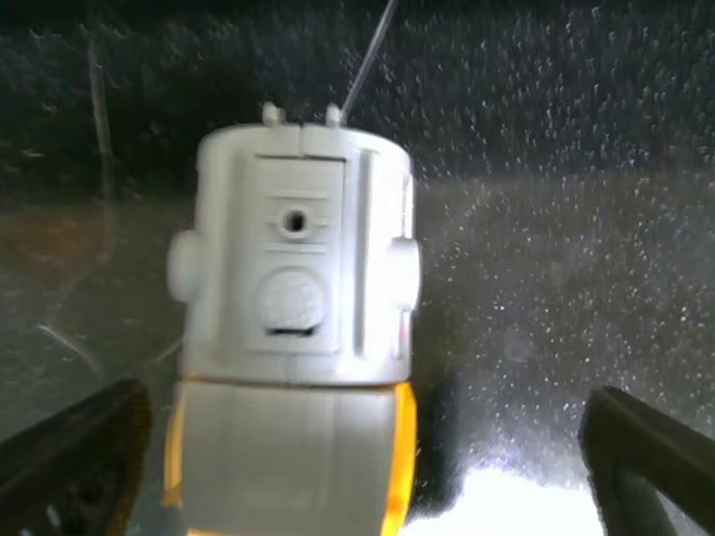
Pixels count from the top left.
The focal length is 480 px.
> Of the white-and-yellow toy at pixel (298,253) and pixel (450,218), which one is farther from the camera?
Pixel (450,218)
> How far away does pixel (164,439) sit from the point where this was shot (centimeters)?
8.0 centimeters
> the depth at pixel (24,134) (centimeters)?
15.7 centimeters
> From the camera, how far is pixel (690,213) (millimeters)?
178 millimeters
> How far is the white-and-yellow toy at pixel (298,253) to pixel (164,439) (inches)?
1.6 inches
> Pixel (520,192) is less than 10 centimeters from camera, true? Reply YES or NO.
NO
